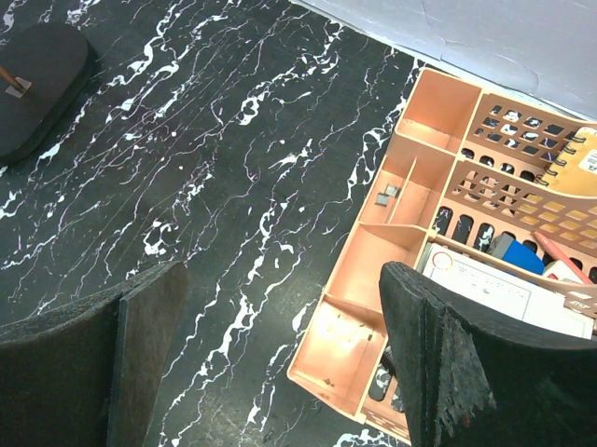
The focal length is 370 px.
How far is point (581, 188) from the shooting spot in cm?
35.7

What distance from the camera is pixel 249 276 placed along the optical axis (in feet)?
1.307

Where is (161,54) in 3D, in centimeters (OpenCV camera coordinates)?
(-18.6, -23.4, 49.3)

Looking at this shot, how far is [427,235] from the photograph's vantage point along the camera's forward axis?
1.023ft

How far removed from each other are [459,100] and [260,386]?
0.357 metres

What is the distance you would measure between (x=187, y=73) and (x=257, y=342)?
355mm

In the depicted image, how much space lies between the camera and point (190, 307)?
0.390m

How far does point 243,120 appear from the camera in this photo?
0.457 m

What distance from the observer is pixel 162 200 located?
42.9 cm

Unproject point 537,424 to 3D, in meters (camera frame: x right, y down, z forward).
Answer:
(0.040, 0.033, 0.061)

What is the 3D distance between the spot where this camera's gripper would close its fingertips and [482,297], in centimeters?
22.1

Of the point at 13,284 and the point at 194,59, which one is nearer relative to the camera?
the point at 13,284

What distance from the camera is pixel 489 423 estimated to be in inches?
2.80

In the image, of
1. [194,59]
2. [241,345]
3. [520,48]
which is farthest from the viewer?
[194,59]

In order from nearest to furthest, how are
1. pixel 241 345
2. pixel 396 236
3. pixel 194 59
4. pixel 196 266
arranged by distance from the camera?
pixel 396 236 → pixel 241 345 → pixel 196 266 → pixel 194 59

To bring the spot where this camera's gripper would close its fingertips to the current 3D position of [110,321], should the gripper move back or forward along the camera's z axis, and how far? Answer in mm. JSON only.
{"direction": "back", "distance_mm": 60}

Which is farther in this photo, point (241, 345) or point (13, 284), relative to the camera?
point (13, 284)

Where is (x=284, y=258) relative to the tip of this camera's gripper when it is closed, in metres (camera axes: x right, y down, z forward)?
(-0.009, 0.018, 0.253)

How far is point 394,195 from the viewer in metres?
0.405

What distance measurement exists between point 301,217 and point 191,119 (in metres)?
0.191

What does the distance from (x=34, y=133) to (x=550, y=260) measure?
24.09 inches

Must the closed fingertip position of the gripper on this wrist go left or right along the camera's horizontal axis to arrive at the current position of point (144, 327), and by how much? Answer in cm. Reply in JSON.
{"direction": "left", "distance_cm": 3.9}

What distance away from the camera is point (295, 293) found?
391 millimetres

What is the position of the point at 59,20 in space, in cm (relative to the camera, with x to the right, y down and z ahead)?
(-34.3, -29.5, 51.8)

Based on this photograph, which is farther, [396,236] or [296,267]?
[296,267]

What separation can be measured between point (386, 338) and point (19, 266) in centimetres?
40.7

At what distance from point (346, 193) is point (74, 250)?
31.8 centimetres
